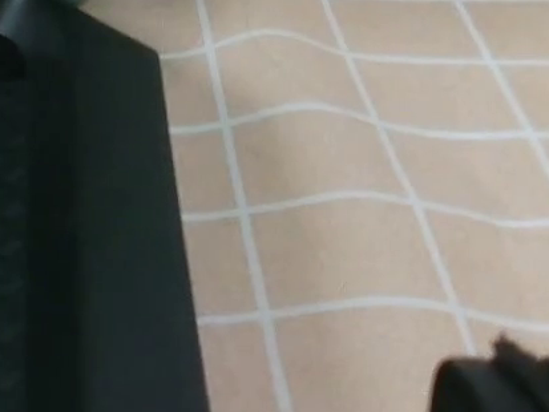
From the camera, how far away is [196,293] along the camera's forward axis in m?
0.315

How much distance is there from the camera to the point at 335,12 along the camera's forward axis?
16.78 inches

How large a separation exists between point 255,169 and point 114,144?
0.052 meters

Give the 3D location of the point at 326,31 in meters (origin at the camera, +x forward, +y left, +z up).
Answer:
(0.415, -0.018, 0.059)

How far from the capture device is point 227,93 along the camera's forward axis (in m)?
0.380

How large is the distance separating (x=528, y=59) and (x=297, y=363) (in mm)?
166

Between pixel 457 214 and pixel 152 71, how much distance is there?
0.310ft

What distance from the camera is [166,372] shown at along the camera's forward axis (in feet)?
0.868

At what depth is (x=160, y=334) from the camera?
272 mm

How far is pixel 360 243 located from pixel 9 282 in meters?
0.095

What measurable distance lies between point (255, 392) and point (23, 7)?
0.160 meters

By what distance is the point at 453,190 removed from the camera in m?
0.360

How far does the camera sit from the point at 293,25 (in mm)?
414

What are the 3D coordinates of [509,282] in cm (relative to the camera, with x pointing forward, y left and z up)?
(33.5, -6.1, -2.0)

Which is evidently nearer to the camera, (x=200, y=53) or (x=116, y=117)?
(x=116, y=117)

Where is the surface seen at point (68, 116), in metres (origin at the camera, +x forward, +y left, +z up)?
(0.326, 0.056, 0.024)

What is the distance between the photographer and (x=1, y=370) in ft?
0.940

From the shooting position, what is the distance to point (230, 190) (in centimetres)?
34.7

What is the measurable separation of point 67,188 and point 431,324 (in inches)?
3.86
